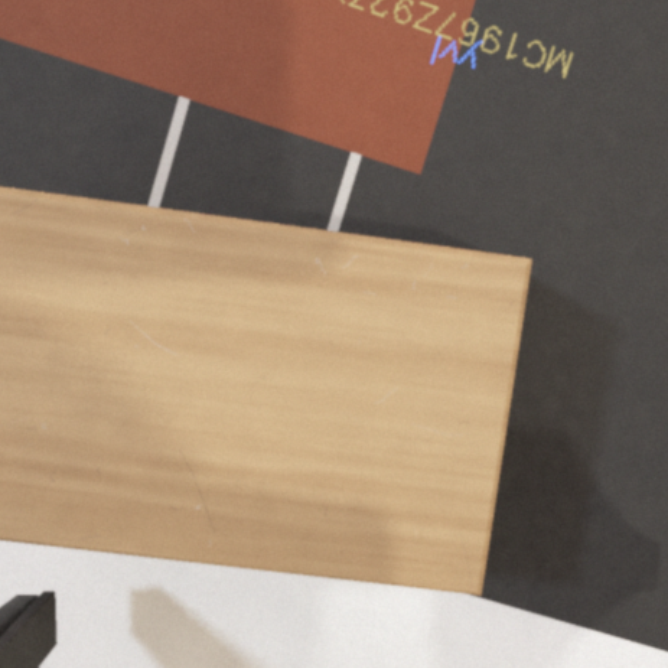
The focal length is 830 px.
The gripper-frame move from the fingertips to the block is 1.6 centimetres to the left, 3.5 centimetres up and 1.5 centimetres back.
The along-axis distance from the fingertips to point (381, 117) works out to 1.9 centimetres.
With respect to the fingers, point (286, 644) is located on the left.
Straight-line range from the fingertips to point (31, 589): 5.7 centimetres.
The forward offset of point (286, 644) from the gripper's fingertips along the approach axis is 1.8 centimetres.
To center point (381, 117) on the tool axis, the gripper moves 0.0 centimetres to the left and 6.8 centimetres up.
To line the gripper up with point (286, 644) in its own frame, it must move 1.3 centimetres down.
